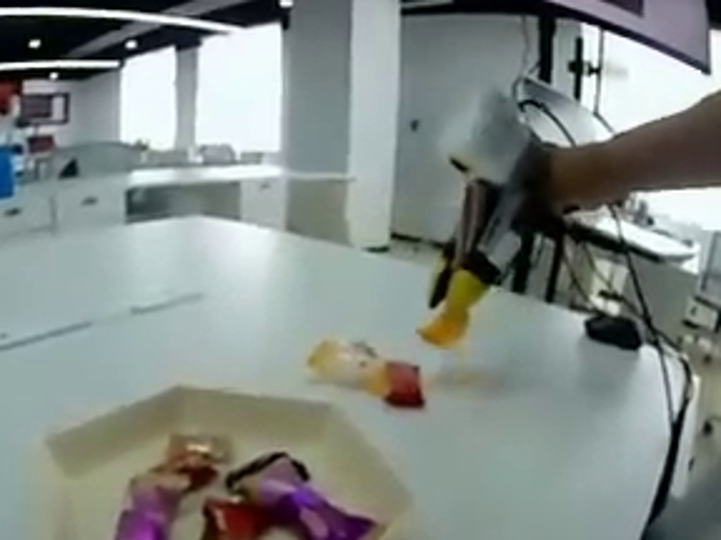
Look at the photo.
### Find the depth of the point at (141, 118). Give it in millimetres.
5773 mm

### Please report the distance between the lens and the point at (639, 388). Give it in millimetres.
559 mm

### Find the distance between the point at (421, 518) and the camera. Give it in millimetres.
297 mm

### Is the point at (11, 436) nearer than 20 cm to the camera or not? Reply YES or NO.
NO

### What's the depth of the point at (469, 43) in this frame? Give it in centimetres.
468.3 cm

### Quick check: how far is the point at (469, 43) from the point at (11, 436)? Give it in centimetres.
512.5 cm

